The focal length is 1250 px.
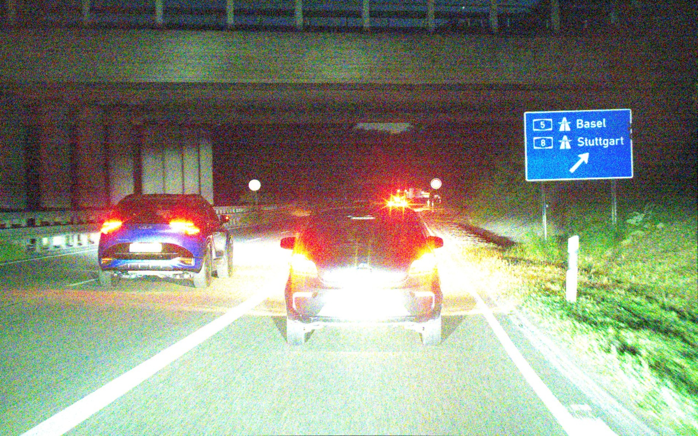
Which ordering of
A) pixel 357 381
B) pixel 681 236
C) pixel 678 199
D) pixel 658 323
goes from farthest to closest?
1. pixel 678 199
2. pixel 681 236
3. pixel 658 323
4. pixel 357 381

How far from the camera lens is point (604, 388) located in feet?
32.2

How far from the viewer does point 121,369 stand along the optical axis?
1096 centimetres

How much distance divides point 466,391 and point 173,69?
2553cm

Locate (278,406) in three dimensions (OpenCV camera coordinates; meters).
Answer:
(-0.50, 1.39, 9.07)

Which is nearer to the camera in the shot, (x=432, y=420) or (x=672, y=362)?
(x=432, y=420)

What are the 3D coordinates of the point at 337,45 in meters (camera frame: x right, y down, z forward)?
(-0.27, -4.77, 35.47)

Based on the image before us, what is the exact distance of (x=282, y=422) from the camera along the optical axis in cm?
851

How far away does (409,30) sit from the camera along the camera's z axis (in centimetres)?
3652

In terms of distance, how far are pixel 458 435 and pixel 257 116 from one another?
50.4 metres

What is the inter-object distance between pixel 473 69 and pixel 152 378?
27229 mm

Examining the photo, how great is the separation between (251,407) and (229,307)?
825 centimetres

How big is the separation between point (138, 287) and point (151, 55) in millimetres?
14356

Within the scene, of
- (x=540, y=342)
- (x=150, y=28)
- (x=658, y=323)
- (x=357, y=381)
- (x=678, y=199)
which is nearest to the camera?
(x=357, y=381)

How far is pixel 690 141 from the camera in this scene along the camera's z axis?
29.9 metres

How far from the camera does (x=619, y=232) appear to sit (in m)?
30.7

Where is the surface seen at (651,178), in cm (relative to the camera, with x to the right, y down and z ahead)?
(769, -87, 3143)

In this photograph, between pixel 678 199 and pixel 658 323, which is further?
pixel 678 199

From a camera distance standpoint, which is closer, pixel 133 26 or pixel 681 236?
pixel 681 236

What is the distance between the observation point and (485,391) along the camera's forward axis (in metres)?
9.96

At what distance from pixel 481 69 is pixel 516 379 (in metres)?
26.8

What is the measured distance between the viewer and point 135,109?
5173 centimetres

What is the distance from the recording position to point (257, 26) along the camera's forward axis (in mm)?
37483
